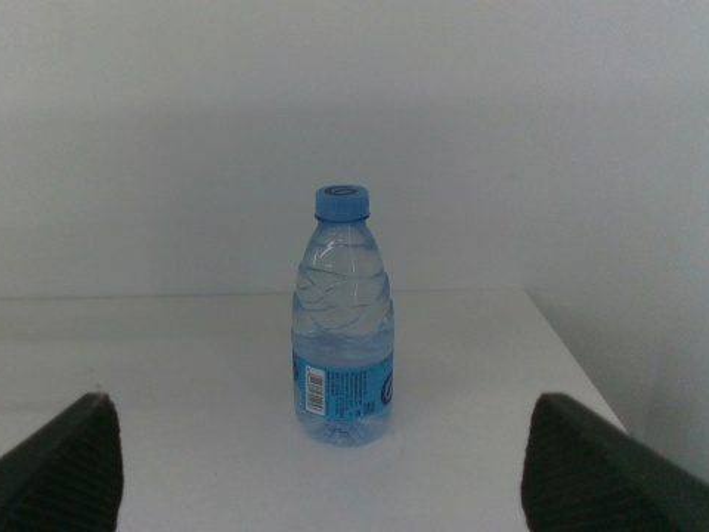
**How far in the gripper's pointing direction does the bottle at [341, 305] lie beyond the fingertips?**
0.261 meters

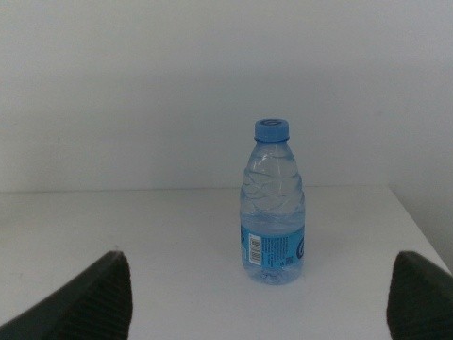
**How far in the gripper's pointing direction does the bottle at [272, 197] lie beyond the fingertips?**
0.262 meters

